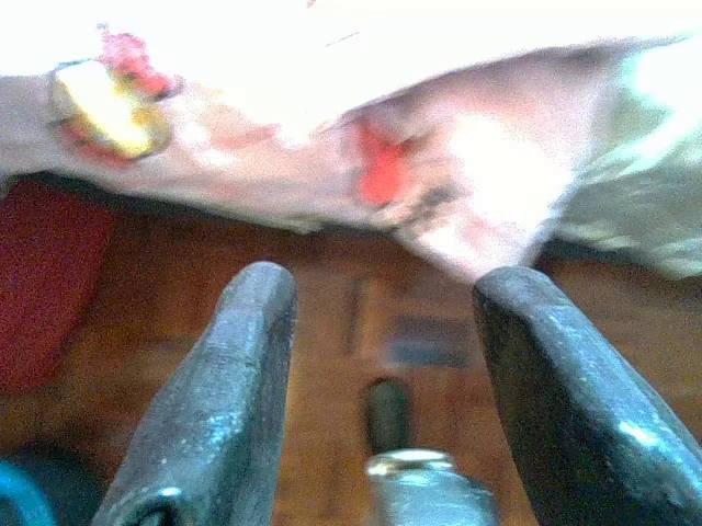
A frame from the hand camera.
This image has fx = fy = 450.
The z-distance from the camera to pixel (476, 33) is 0.221 metres.
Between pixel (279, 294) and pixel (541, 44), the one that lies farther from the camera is pixel (541, 44).
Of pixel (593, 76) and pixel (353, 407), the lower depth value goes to pixel (593, 76).
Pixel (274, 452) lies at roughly 0.074 metres from the camera.
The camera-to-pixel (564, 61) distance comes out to 0.245 metres.
